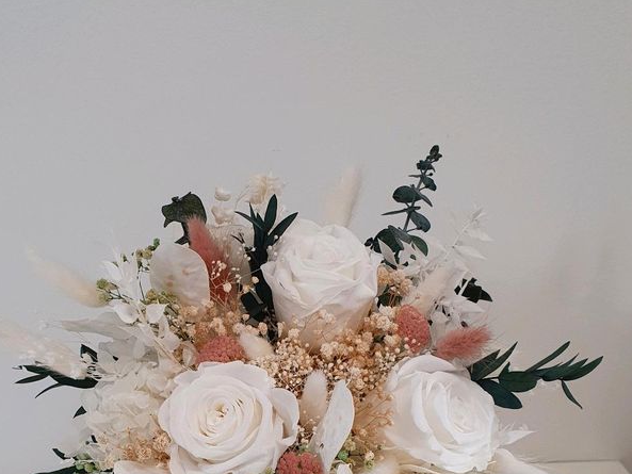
Quick check: the greenery sprig at x=529, y=377 wider than 5 cm? Write 1 for yes and 0 for no. 0
If you measured straight from the white rose at x=227, y=423 to the bridal bouquet at x=295, y=410 with a ruler, what would you get? Tell me briefly. Around 3.1 cm.
How much distance separates the camera from the bridal bouquet at x=295, y=410? Tell me briefly. About 58.7 cm.
